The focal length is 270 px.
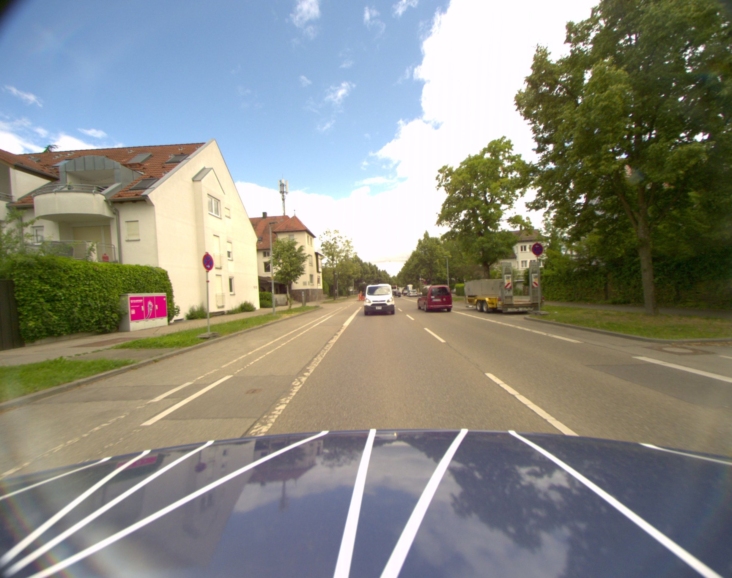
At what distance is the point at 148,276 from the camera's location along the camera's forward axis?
43.4ft

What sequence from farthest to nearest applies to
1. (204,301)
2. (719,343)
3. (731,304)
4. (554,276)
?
(554,276) → (204,301) → (731,304) → (719,343)

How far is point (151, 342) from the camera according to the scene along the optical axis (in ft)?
29.2

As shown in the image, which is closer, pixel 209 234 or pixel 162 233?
pixel 162 233

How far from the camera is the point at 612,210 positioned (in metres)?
10.8

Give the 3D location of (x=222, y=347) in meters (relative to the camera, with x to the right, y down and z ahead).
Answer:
(-4.70, 1.91, 8.99)

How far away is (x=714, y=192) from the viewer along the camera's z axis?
8198mm

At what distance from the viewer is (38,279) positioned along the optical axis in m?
8.75

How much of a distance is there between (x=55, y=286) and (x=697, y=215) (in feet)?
73.7

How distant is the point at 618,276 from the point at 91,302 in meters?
24.4

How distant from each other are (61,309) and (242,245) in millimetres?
14620

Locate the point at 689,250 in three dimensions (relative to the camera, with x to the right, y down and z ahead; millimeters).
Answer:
(14537, -1718, 11711)

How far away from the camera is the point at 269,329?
12.9m

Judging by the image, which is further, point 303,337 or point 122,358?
point 303,337

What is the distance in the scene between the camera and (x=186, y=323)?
1515 centimetres

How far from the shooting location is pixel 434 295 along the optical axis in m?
16.7

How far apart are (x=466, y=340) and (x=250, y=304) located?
1935 centimetres

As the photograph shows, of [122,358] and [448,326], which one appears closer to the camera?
[122,358]

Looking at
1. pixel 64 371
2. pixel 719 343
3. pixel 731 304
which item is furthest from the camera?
pixel 731 304

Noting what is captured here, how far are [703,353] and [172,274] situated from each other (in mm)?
20700

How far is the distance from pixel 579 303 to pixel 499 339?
44.3 feet

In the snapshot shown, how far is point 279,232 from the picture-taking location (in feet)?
135

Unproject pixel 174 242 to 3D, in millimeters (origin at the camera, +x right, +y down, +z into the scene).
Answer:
(-10755, -2613, 15620)
